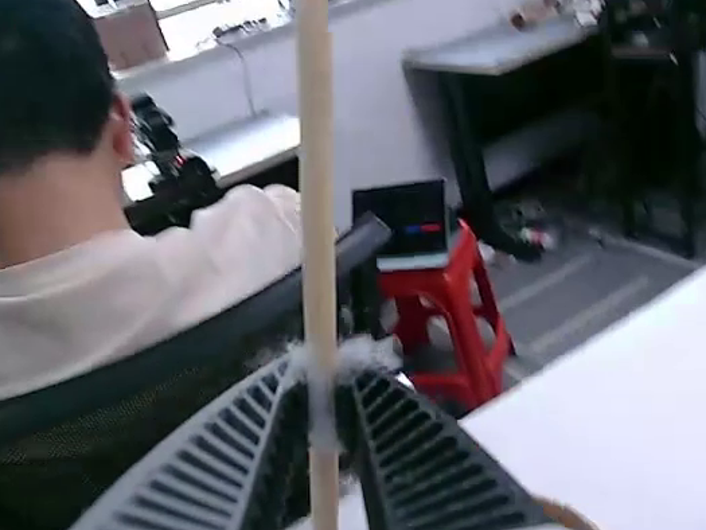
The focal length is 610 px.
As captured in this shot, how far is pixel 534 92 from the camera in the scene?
7.491ft

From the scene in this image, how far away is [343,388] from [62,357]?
0.439m

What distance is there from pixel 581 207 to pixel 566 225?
144mm

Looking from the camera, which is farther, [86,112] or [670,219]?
[670,219]

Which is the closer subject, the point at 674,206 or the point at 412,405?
the point at 412,405

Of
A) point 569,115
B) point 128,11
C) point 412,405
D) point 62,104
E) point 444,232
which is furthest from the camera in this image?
point 569,115

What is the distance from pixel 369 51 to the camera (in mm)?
2204

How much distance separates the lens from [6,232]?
1.731 feet

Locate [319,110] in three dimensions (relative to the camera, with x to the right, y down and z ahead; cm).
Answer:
(-0.6, -2.8, 10.8)

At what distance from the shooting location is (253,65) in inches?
81.85

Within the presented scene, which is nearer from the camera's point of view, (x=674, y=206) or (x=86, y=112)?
(x=86, y=112)

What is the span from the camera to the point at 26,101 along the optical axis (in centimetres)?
49.1

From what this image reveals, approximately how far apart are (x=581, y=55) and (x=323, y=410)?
8.157 ft

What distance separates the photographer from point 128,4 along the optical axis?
76.22 inches

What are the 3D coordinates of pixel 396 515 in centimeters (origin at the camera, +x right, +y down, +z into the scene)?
(0.6, 3.5, 8.7)

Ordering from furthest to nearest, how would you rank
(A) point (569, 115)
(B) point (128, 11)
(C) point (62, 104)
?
(A) point (569, 115), (B) point (128, 11), (C) point (62, 104)

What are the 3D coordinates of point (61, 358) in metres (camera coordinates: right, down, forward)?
(-0.235, 0.075, 0.491)

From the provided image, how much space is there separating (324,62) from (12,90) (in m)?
0.475

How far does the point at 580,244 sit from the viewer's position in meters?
2.159

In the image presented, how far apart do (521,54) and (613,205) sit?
0.773 meters

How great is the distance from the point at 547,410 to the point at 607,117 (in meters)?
1.824

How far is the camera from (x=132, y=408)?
18.89 inches

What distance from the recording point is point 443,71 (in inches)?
87.06
